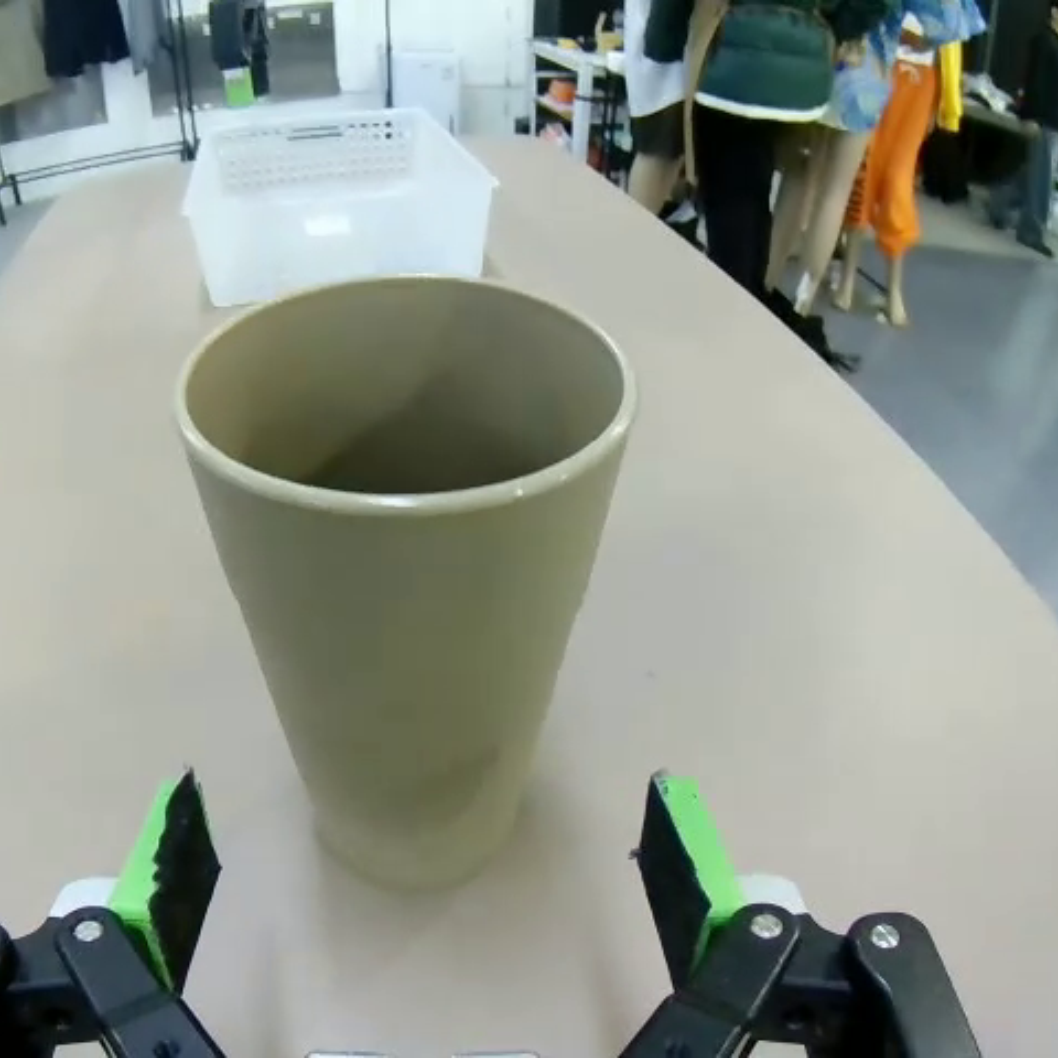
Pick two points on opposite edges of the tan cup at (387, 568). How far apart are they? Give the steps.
True size ≈ 7.5 cm
Edges: (208, 519), (571, 620)
Apparent size = sqrt((571 - 208)^2 + (620 - 519)^2) = 377 px
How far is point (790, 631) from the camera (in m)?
0.306
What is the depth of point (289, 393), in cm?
18.4
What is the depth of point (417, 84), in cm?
330.6
